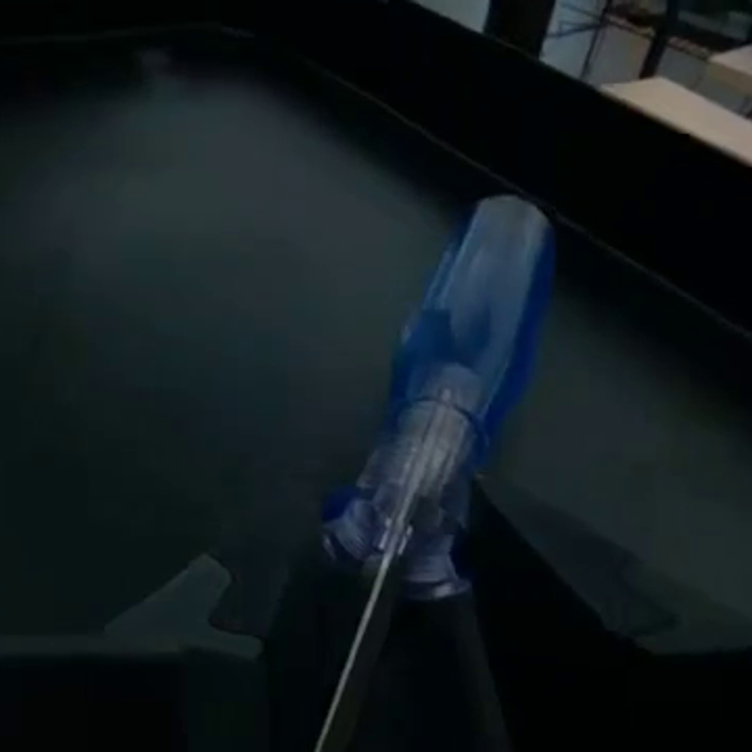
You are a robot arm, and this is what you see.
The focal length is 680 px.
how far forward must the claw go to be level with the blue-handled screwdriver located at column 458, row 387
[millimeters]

21mm or so.

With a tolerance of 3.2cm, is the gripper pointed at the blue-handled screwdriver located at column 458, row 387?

yes

